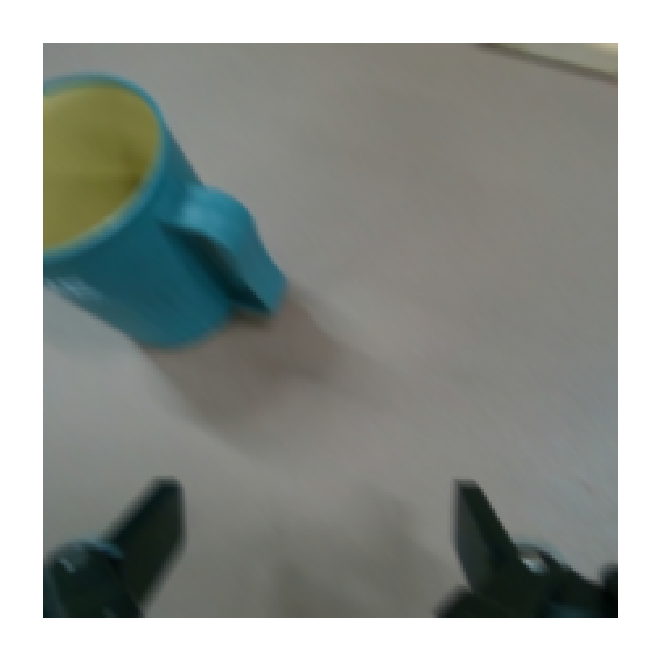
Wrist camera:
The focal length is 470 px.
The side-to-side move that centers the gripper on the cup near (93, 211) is eleven centimetres left.
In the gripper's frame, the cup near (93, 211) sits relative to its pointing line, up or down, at twelve centimetres up.
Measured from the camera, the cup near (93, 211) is twenty-two centimetres away.
